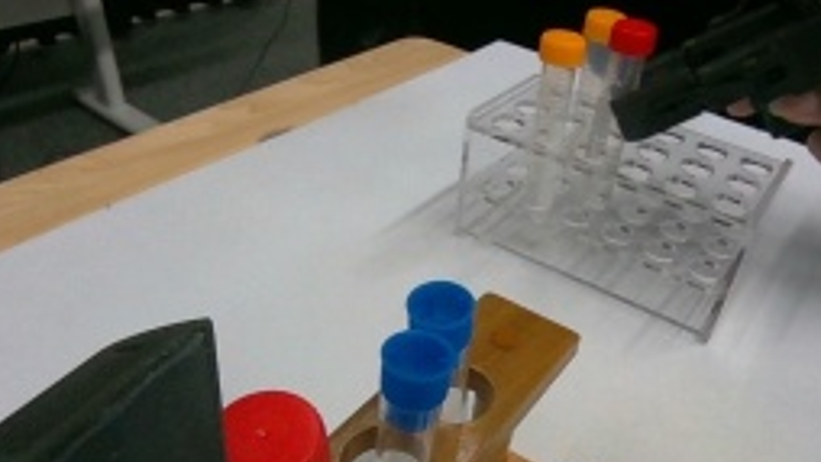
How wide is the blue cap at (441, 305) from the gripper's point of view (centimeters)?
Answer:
1.5
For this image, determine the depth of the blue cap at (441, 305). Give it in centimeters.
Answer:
16.9
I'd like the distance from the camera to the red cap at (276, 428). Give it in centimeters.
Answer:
12.2
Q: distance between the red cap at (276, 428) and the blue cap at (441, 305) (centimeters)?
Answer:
5.8
